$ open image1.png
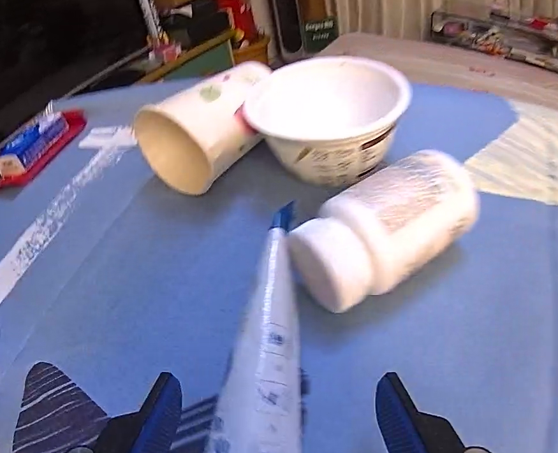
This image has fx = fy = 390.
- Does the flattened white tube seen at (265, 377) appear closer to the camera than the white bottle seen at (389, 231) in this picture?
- yes
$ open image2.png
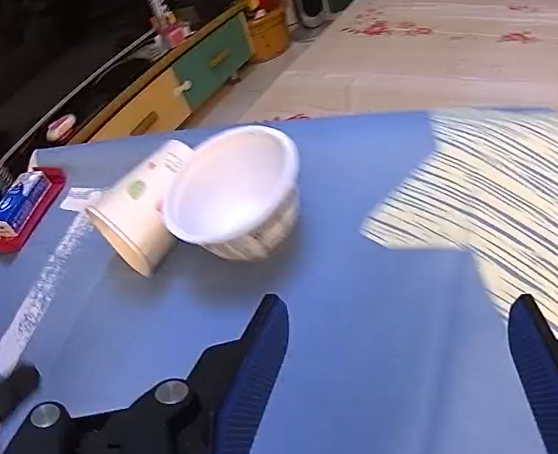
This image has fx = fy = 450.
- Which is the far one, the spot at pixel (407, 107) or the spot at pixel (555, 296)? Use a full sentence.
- In terms of distance to the camera, between the spot at pixel (407, 107) and the spot at pixel (555, 296) the larger belongs to the spot at pixel (407, 107).
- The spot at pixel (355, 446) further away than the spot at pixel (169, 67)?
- no
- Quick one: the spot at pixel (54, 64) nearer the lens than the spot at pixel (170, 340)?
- no
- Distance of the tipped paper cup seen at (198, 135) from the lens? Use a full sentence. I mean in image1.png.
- The depth of the tipped paper cup seen at (198, 135) is 220 mm.
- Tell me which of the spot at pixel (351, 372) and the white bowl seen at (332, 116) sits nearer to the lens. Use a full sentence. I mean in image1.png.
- In the depth comparison of the spot at pixel (351, 372) and the white bowl seen at (332, 116), the closer one is the spot at pixel (351, 372).
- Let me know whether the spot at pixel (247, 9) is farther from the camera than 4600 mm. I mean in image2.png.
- no
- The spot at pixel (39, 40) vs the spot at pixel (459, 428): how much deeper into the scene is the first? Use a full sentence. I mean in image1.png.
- The depth of the spot at pixel (39, 40) exceeds that of the spot at pixel (459, 428) by 1216 mm.
